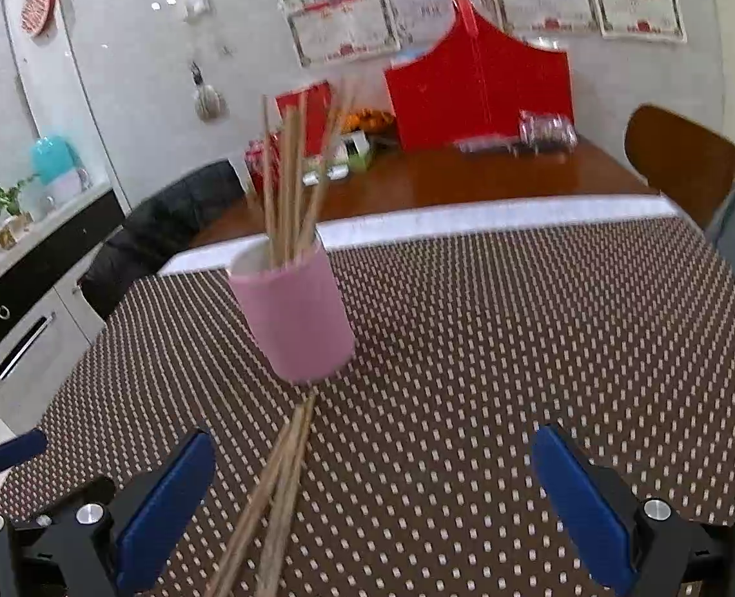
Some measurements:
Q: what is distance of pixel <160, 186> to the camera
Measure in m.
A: 1.252m
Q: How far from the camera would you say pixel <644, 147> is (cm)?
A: 71.2cm
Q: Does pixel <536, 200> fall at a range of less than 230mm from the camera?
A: No
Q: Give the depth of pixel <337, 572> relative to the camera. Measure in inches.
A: 8.0in
